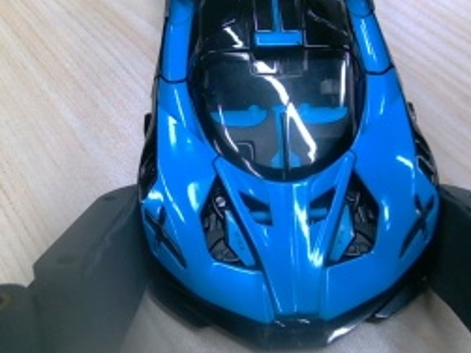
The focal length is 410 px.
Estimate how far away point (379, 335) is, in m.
0.097
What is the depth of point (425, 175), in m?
0.082
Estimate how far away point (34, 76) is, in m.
0.141
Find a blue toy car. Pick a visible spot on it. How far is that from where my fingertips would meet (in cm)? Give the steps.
Where the fingertips would meet: pixel (283, 211), depth ≈ 11.2 cm
Blue toy car: pixel (288, 173), depth ≈ 8.3 cm
Ahead = object depth - fingertip depth = 8.3 - 11.2 = -2.9 cm
Right of the fingertips ≈ -0.1 cm
Down from the fingertips ≈ -0.9 cm
Distance = √(ahead² + right² + down²) = √((-2.9)² + (-0.1)² + (-0.9)²) = 3.0 cm
